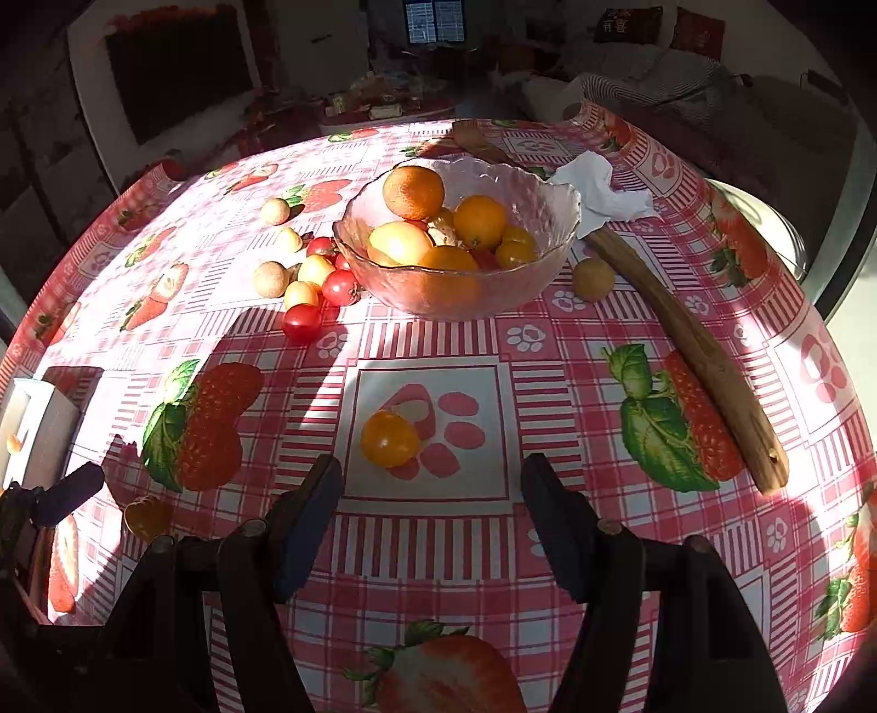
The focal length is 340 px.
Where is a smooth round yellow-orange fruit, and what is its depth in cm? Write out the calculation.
Pixel: (389, 439)
Edge pixels: (364, 424), (414, 458)
Apparent size = √((414 - 364)² + (458 - 424)²) = 60 px
Real size ≈ 2.3 cm
Distance = focal length × real size / apparent size = 340 × 2.3 / 60 = 13.0 cm
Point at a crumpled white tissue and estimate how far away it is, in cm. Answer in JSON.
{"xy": [603, 192], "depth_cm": 18.9}
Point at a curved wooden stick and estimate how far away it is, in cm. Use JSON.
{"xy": [695, 339], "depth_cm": 14.0}
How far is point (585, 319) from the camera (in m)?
0.165
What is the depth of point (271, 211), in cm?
24.3
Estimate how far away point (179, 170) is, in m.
1.382
